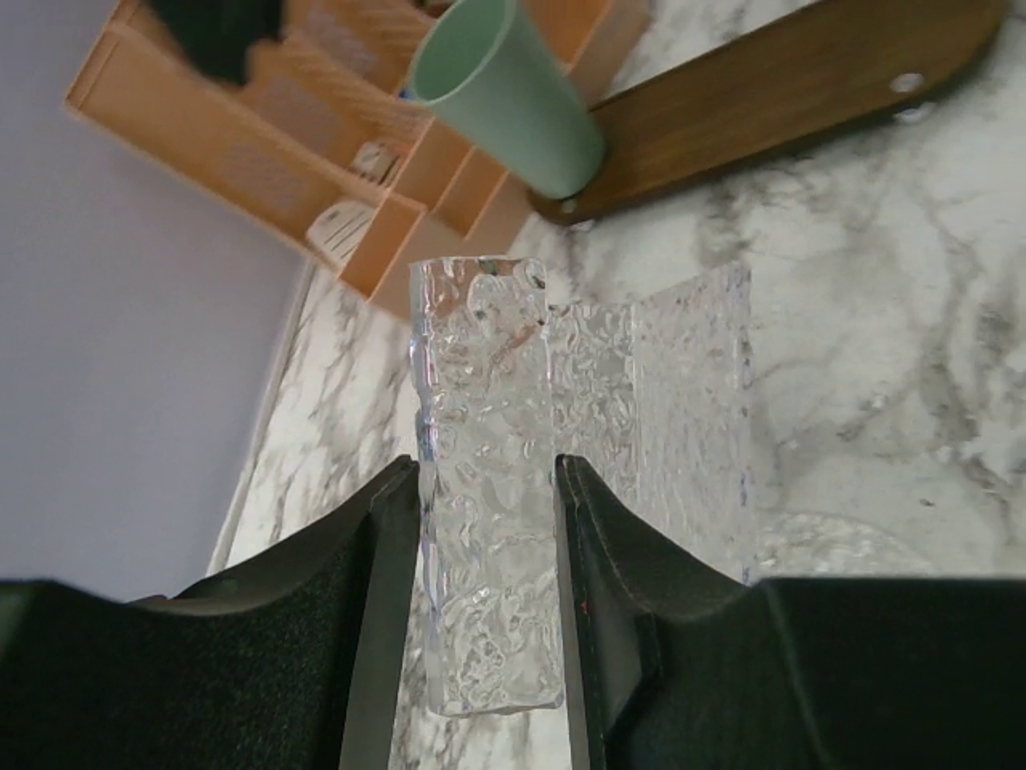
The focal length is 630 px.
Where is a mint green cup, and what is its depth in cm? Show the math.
Pixel: (486, 72)
Edge pixels: (477, 147), (551, 53)
Size in pixels = √((551 − 477)² + (147 − 53)²) = 120 px
Real size ≈ 7.2 cm
Depth = focal length × real size / size in pixels = 630 × 7.2 / 120 = 37.8 cm
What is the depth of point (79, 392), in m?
0.584
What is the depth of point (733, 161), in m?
0.386
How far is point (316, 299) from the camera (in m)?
0.716
